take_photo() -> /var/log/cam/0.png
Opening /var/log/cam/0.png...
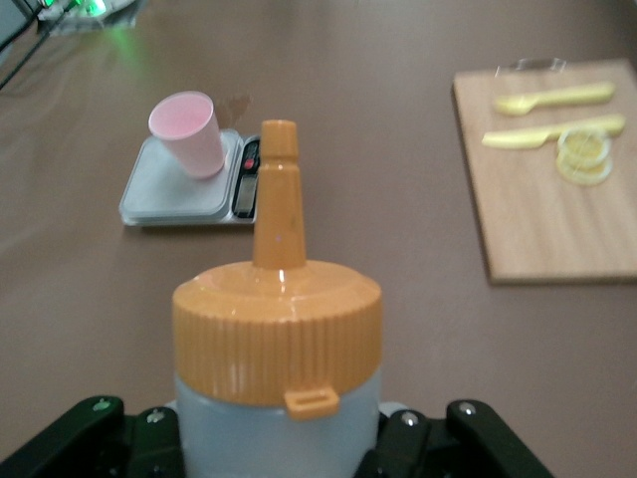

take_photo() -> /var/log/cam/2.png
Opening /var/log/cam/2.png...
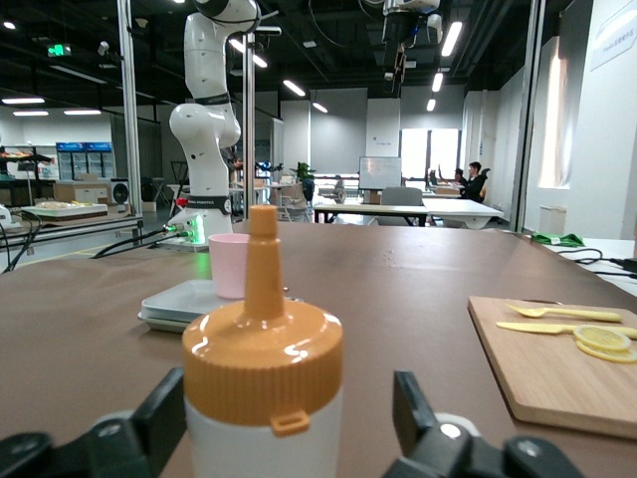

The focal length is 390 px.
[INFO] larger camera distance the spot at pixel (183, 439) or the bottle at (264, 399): the spot at pixel (183, 439)
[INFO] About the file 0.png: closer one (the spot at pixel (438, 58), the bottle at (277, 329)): the bottle at (277, 329)
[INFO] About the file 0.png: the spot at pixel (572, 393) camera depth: 36.2 cm
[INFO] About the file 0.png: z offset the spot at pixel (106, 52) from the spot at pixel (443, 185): 25.0 cm
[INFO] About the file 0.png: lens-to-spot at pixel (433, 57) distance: 63.0 cm
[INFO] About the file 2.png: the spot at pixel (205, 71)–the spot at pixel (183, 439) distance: 96.4 cm
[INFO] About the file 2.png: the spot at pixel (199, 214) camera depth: 107.4 cm
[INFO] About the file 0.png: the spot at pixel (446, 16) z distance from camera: 68.2 cm
